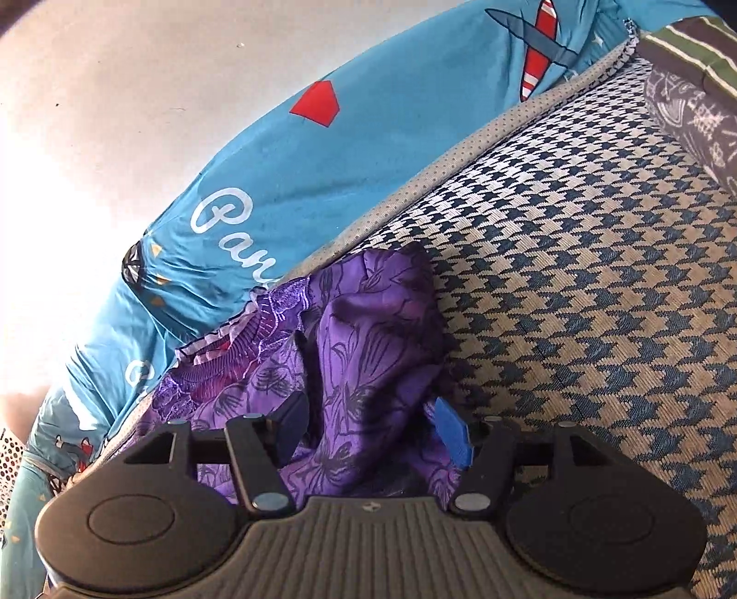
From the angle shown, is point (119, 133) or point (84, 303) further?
point (84, 303)

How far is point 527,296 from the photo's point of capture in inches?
8.11

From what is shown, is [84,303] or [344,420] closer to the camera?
[344,420]

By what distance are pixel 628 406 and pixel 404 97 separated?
0.375 meters

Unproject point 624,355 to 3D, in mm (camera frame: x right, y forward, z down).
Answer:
(134, 144, 18)

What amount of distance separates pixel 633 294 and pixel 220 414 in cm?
33.9

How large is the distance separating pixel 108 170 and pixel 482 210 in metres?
0.517

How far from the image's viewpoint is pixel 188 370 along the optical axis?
39.0 centimetres

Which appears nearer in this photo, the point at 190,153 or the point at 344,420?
the point at 344,420

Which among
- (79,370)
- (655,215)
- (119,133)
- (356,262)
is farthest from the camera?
(79,370)

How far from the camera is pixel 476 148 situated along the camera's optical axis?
0.337 metres

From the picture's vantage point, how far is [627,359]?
0.143m

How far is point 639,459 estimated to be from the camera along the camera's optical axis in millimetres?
112

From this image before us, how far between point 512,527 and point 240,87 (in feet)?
1.669

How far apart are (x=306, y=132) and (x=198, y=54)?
8.59 inches

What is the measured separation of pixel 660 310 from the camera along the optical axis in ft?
0.461

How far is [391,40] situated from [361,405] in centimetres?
41.8

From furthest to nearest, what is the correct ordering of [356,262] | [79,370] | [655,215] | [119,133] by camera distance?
1. [79,370]
2. [119,133]
3. [356,262]
4. [655,215]

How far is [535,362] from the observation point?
7.01 inches

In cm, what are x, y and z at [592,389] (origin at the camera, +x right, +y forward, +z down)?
(11.5, 15.0, 3.6)

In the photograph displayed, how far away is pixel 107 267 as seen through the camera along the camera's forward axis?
0.450m

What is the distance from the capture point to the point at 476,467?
0.068 m

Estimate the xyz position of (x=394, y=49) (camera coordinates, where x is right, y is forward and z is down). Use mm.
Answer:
(28, 319, -326)
